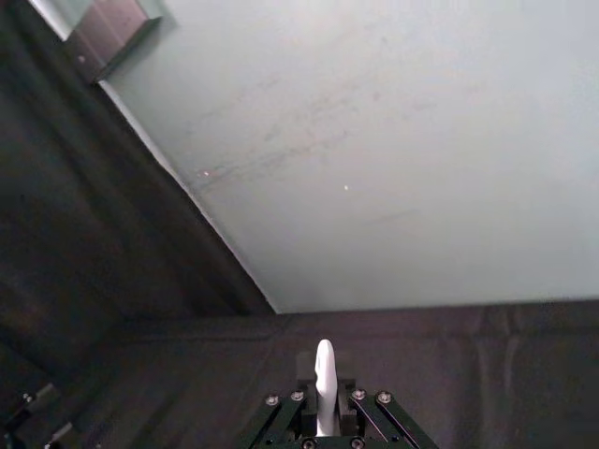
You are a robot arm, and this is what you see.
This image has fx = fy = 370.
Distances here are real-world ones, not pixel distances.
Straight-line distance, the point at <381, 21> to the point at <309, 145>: 25.3 centimeters.
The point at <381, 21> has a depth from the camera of 53.0 centimeters.
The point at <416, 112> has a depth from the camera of 59.1 centimeters.
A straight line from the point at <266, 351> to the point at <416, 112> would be 43.3 centimeters long.
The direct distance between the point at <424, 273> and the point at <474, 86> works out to 40.4 centimeters.
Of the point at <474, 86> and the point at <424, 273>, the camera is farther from the point at <424, 273>.
